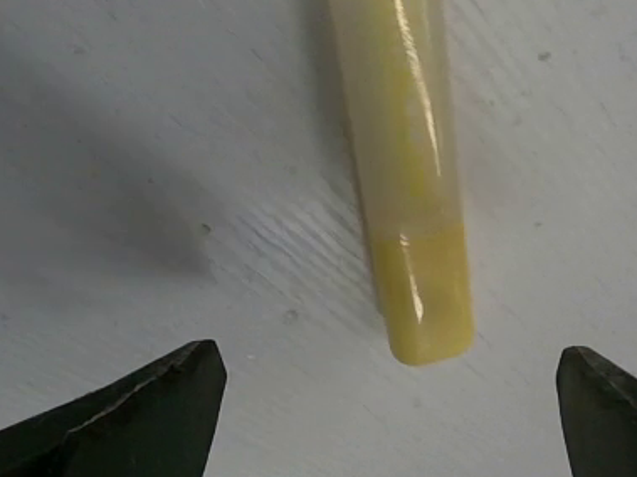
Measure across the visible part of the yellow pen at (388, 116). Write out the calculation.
Actual size ≈ 2.3 cm
Endpoints: (350, 123), (451, 105)
Size in the image = √((451 - 350)² + (123 - 105)²) = 103 px
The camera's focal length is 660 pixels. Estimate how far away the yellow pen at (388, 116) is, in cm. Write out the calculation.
Distance from the camera = focal length · actual size / size in the image = 660 · 2.3 / 103 = 14.7 cm
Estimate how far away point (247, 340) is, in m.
0.177
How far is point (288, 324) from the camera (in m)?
0.177
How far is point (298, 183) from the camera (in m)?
0.156
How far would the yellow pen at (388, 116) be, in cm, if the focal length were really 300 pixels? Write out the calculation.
Distance from the camera = focal length · actual size / size in the image = 300 · 2.3 / 103 = 6.7 cm
